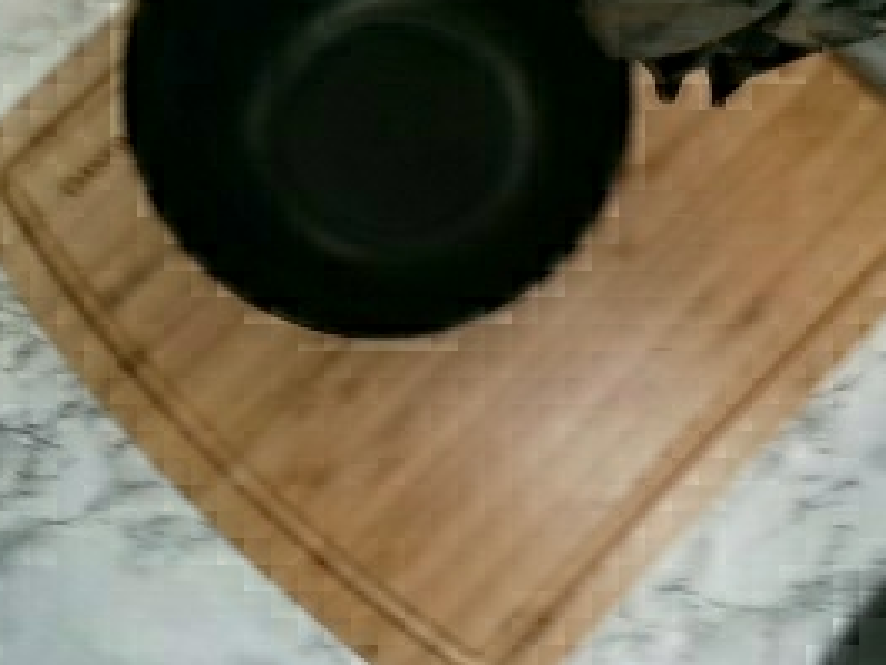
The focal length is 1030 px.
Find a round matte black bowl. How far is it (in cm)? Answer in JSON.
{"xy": [376, 98], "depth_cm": 40.3}
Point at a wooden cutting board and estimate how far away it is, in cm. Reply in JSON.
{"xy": [453, 479], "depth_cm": 38.6}
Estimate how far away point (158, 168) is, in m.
0.341
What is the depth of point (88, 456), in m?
0.403
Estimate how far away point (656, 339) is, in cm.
39.5
